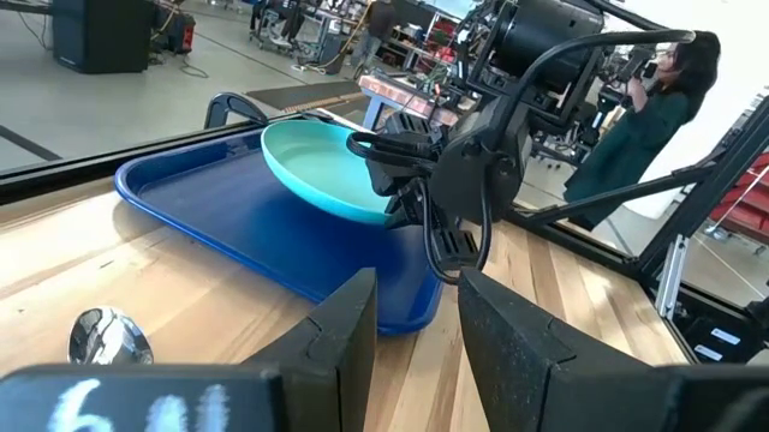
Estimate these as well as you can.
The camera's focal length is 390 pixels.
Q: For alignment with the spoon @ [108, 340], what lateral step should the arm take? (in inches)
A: left by 7.3 in
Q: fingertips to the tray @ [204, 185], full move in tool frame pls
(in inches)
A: left by 9.0 in, then down by 2.5 in, then forward by 13.8 in
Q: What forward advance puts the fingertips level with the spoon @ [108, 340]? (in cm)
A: approx. 10.3 cm
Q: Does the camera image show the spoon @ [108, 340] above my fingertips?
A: no
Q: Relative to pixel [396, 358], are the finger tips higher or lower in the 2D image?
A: higher
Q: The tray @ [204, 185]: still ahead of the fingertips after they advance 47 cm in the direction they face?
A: no
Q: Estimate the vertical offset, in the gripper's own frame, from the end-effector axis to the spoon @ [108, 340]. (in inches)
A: down by 3.8 in
